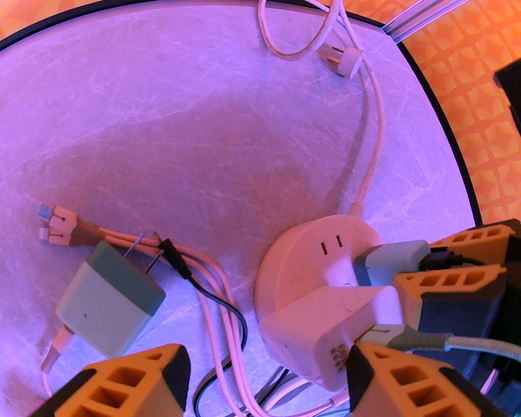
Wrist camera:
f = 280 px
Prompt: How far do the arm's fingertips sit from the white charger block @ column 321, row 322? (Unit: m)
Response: 0.032

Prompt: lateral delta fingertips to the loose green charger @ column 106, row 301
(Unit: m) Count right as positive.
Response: -0.063

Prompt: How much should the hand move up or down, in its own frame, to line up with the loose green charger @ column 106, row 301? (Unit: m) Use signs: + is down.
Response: -0.003

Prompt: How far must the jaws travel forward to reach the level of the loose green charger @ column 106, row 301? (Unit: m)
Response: 0.017

